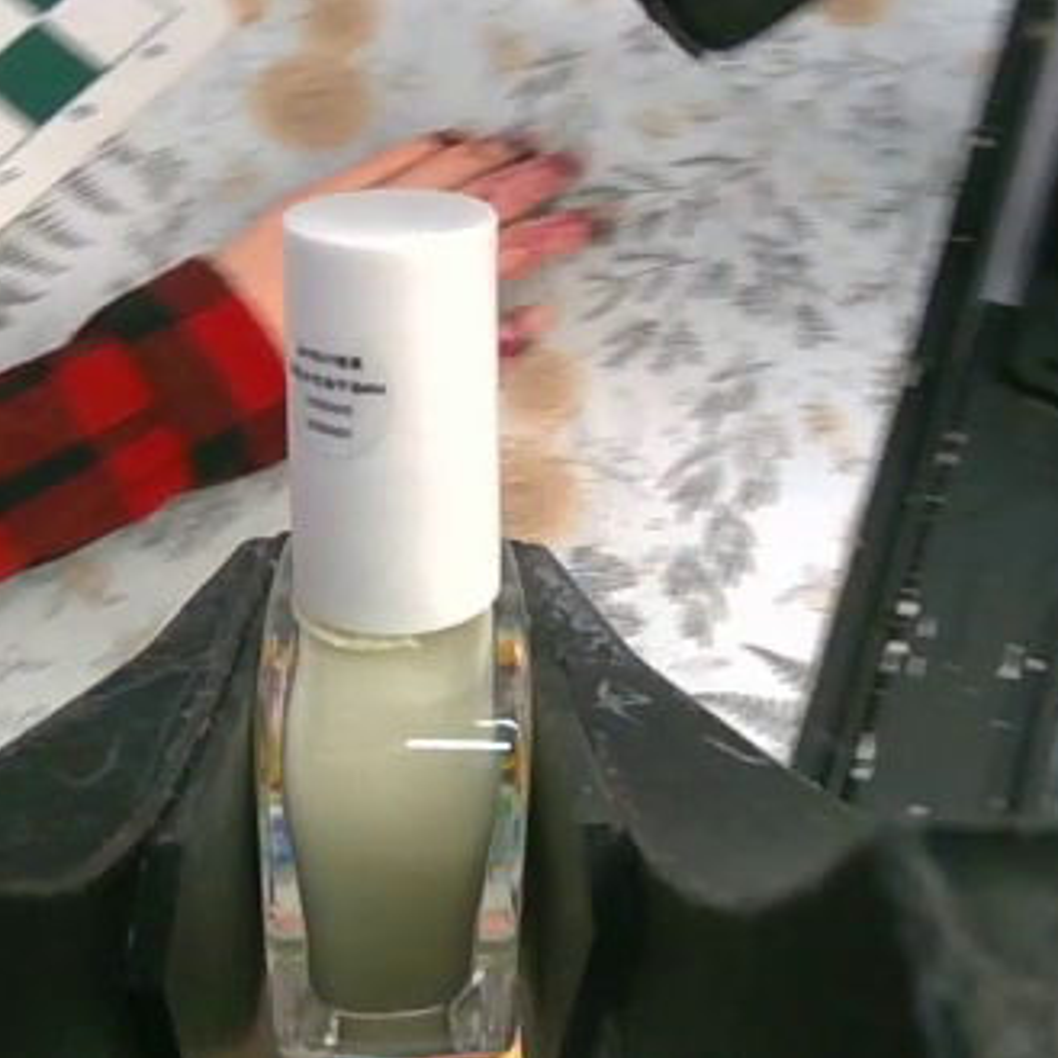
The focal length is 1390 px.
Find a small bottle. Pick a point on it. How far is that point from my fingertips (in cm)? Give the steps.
Where the fingertips would meet: at (397, 572), depth: about 14.9 cm
Small bottle: at (397, 606), depth: about 10.2 cm
Forward = object depth - fingertip depth = 10.2 - 14.9 = -4.7 cm
Right of the fingertips: about 0.1 cm
Down from the fingertips: about -0.3 cm
Distance = sqrt(forward^2 + right^2 + down^2) = sqrt((-4.7)^2 + 0.1^2 + (-0.3)^2) = 4.7 cm
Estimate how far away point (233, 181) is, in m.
0.506
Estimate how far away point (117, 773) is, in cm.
8.5
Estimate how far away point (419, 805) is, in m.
0.101
